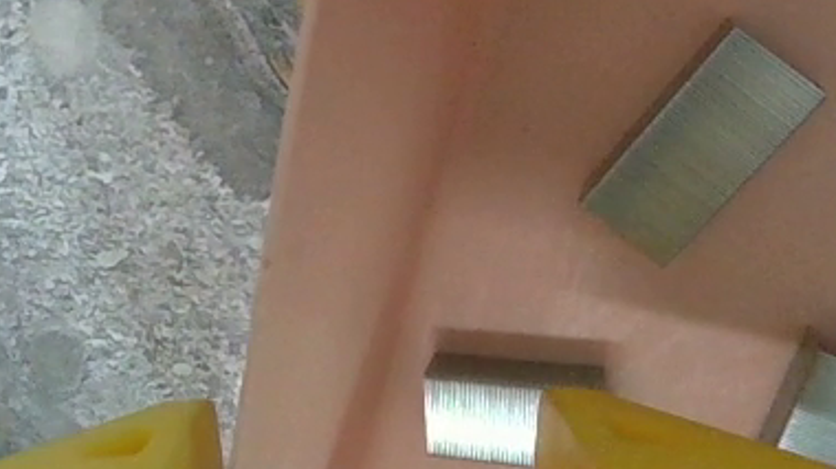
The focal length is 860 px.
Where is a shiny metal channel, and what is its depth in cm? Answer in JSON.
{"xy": [742, 102], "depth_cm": 9.6}
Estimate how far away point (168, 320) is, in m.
0.132
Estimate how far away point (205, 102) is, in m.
0.121
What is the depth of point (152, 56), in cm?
12.2
